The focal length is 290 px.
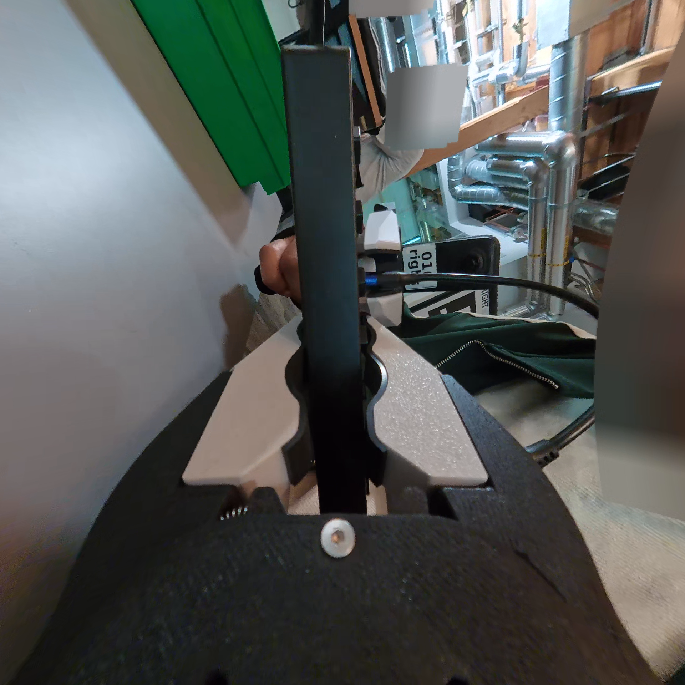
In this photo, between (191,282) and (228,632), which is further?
(191,282)

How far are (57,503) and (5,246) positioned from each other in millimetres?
73

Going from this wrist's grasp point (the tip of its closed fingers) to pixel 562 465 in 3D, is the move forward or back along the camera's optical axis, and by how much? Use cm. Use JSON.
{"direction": "forward", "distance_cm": 6.7}

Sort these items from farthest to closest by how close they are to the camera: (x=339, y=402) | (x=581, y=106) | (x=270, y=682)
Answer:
(x=581, y=106) → (x=339, y=402) → (x=270, y=682)

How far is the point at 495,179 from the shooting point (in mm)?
3098

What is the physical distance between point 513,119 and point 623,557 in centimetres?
338.4

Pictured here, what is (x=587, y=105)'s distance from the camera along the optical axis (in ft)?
7.650

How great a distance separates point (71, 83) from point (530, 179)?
3.124 metres

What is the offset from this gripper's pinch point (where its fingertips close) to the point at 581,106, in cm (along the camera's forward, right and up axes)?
(199.3, 178.3, 175.0)

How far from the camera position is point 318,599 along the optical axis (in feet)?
0.142

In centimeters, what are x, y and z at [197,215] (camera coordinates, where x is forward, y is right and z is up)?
(20.9, -10.5, 9.2)

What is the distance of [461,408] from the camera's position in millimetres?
81

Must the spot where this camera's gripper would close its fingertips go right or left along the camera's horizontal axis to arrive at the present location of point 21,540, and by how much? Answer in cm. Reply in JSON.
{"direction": "left", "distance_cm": 7.1}

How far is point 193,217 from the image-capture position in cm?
20.2

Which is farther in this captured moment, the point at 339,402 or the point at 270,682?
the point at 339,402

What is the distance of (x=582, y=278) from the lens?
2916 mm

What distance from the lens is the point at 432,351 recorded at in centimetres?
31.5

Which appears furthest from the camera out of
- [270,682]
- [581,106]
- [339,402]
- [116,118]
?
[581,106]

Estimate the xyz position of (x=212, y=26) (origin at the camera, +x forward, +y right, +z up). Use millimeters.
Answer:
(255, -116, 281)

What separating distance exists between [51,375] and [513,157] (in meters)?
3.556

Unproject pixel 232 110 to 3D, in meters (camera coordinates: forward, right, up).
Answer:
(0.295, -0.113, 0.239)

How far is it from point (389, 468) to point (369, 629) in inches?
1.29

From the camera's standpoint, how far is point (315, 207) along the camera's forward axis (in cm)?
8.9

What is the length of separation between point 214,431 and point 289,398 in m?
0.021

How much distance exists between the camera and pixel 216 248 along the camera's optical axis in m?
0.220

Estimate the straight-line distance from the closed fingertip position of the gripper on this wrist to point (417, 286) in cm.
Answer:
14.1

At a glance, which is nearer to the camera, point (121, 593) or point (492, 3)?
point (121, 593)
